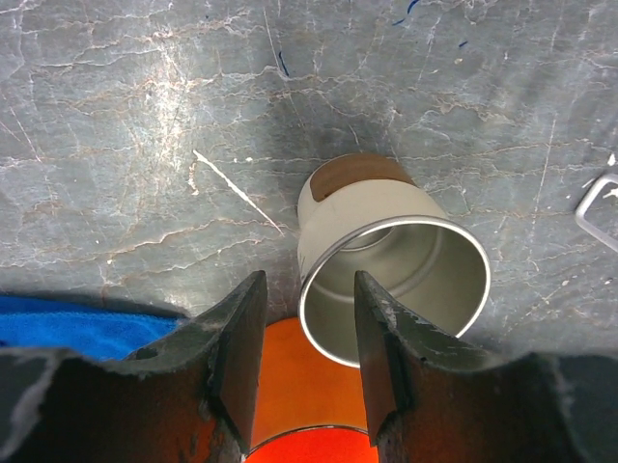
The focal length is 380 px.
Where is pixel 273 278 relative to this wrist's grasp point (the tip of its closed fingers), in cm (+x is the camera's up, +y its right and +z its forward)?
(-1.1, -2.4, 8.9)

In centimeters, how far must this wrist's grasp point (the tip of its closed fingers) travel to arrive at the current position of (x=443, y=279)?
6.8

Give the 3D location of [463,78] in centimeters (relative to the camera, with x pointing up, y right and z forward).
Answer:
(7.6, 7.5, 18.7)

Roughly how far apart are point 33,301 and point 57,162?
0.297 feet

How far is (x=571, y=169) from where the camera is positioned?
0.223 metres

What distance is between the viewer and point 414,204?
0.464 feet

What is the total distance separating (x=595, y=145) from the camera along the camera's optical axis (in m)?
0.217

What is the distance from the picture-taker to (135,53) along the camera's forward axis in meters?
0.164

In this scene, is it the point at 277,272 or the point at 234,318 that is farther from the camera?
the point at 277,272

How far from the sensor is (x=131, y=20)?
0.518 feet

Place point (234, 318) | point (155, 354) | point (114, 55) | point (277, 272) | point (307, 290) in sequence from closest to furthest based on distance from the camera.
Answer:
point (155, 354) < point (234, 318) < point (307, 290) < point (114, 55) < point (277, 272)

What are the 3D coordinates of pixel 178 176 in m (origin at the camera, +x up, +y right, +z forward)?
(0.029, -0.071, 0.196)

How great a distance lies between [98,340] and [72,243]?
73 millimetres

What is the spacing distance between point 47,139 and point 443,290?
0.201 metres

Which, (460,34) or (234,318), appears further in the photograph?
(460,34)

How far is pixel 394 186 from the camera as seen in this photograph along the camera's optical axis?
0.157 metres

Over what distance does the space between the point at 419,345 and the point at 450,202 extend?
0.162 metres

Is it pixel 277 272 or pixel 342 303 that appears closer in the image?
pixel 342 303

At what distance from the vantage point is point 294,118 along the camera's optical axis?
0.188 meters

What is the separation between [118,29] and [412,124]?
0.144m

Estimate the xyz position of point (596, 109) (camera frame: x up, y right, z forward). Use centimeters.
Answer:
(6.7, 15.5, 20.5)

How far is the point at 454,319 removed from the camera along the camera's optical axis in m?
0.165

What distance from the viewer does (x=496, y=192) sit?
0.225 metres

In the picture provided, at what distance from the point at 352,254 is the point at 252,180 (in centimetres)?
7.3

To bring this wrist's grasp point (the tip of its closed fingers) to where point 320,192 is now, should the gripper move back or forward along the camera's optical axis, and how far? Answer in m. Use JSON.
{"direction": "forward", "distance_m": 0.027}

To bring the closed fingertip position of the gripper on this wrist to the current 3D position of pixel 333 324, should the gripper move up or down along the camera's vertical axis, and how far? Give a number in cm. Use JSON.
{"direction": "down", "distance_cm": 2.4}

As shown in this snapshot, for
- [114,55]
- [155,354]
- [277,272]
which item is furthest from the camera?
[277,272]
